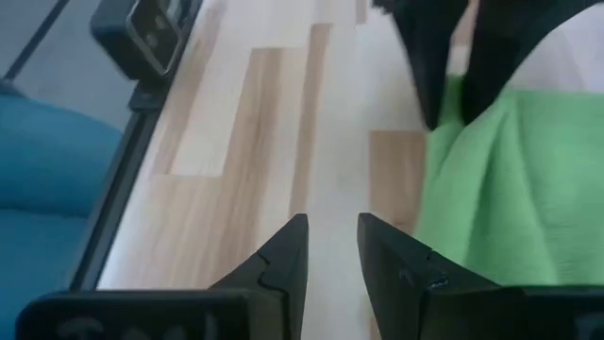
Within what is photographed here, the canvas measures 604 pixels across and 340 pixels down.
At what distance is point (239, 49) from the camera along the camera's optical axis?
237 millimetres

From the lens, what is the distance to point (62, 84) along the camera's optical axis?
135.5 cm

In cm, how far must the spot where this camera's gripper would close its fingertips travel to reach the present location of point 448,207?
7.6

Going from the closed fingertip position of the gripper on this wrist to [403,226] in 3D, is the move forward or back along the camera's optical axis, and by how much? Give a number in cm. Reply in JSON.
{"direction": "forward", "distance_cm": 5.3}

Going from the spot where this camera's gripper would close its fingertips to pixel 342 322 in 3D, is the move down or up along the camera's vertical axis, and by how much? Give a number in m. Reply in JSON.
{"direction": "down", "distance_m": 0.051}

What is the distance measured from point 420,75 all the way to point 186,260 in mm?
159

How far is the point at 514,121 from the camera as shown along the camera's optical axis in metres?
0.177

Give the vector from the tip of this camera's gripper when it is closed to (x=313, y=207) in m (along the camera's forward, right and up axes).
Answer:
(0.062, -0.004, -0.001)

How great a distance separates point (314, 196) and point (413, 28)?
101 mm

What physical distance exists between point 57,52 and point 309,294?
1.890 metres

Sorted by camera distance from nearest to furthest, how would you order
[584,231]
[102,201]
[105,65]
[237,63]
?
[584,231]
[102,201]
[237,63]
[105,65]

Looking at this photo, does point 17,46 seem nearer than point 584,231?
No

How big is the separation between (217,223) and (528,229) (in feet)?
0.515

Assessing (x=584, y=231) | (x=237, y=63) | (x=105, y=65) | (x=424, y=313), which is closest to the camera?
(x=424, y=313)

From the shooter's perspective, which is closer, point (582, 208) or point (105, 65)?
point (582, 208)

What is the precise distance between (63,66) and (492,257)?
182.2cm

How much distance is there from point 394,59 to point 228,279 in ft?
0.672

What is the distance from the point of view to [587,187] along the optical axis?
16.0 centimetres

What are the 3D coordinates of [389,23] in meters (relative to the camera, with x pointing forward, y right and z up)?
(0.239, 0.068, 0.116)

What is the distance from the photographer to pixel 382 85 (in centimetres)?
20.9

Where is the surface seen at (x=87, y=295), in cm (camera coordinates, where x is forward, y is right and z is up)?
(3.5, -2.5, -1.4)

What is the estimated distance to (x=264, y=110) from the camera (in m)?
0.207

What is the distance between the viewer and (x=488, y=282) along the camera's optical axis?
60 mm

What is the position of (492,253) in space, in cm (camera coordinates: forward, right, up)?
(14.8, 9.2, -4.0)

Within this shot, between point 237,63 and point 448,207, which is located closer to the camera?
point 448,207

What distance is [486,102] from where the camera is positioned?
175 mm

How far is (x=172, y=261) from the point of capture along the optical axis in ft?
0.533
